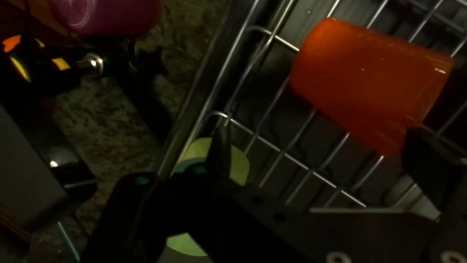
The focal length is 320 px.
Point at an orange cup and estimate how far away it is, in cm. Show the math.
Pixel: (369, 77)
Edges: (305, 40), (427, 112)
Size in pixels = √((427 − 305)² + (112 − 40)²) = 142 px
True size ≈ 8.6 cm
Depth = focal length × true size / size in pixels = 320 × 8.6 / 142 = 19.4 cm
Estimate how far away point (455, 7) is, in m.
0.24
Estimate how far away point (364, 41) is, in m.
0.20
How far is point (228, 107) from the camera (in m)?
0.31
